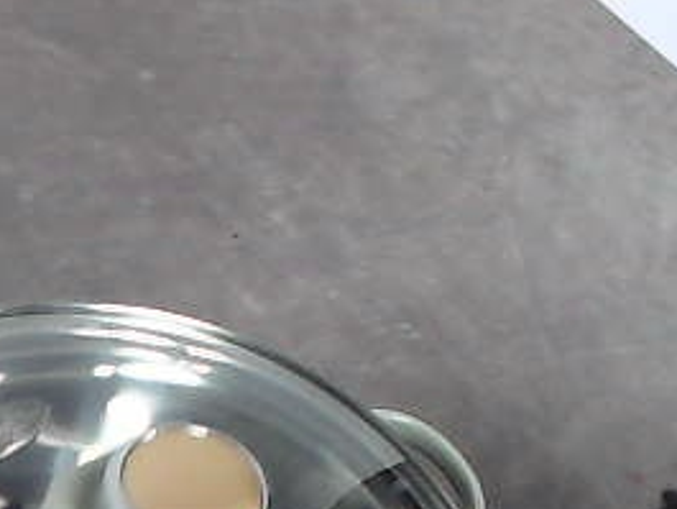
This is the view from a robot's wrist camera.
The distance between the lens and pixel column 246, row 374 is 0.432 metres.
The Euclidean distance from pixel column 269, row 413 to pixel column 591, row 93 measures 0.672 metres.
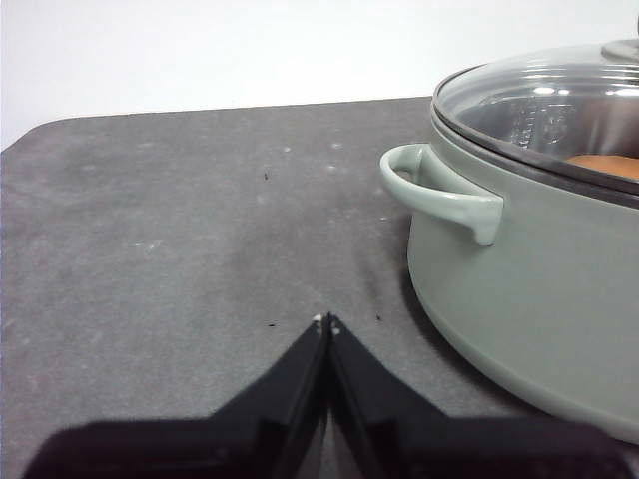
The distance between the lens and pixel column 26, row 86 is 0.692 metres.
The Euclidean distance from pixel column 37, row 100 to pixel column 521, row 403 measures 0.779 metres.
